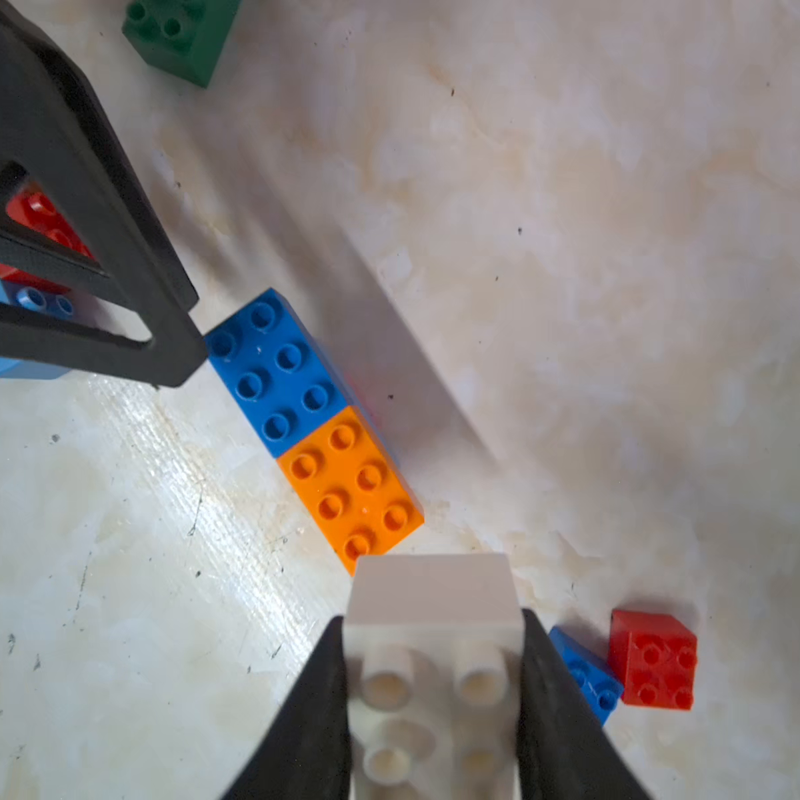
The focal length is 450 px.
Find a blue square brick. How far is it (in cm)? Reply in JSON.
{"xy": [266, 357], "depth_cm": 15.8}
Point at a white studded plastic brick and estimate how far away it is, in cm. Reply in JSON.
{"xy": [435, 612], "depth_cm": 8.0}
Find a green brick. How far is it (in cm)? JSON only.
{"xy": [177, 31], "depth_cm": 20.3}
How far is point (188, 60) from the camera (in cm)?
20.2
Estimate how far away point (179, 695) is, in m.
0.21
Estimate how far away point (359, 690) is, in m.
0.08
